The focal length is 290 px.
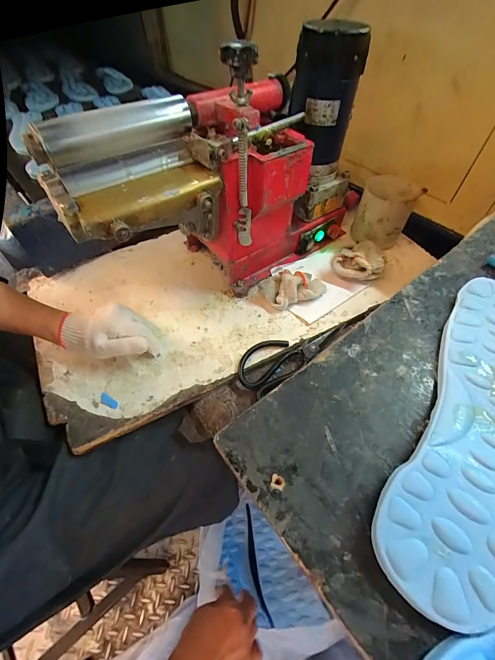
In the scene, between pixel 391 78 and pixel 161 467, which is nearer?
pixel 161 467

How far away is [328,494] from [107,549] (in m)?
0.305

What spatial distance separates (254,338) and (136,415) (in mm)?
196

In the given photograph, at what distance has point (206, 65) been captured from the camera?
2.234ft

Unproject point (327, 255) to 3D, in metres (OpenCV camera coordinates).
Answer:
(0.152, -0.142, 0.556)

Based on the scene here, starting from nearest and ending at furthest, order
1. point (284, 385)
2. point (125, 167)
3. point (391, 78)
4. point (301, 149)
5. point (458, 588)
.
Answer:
point (458, 588)
point (284, 385)
point (125, 167)
point (301, 149)
point (391, 78)

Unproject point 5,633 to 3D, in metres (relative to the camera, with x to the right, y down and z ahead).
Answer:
(-0.239, 0.299, 0.289)

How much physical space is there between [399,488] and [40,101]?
40.01 inches

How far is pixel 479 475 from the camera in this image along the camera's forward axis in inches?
6.10

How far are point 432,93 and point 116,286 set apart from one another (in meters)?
0.660

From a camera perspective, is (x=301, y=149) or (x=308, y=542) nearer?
(x=308, y=542)

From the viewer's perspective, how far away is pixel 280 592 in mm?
443

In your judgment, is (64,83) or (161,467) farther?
(64,83)

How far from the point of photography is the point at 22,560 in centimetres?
29.8

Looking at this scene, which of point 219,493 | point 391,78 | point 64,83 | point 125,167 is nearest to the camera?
point 125,167

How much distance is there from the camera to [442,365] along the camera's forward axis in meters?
0.206

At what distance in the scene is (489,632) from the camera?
12.5cm

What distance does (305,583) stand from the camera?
44.2 centimetres

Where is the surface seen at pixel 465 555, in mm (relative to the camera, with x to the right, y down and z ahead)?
(102, 106, 137)

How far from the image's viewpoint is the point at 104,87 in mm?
749

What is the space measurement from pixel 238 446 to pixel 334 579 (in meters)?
0.082

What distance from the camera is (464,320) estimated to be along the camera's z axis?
8.93 inches

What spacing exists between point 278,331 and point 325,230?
23.4 centimetres
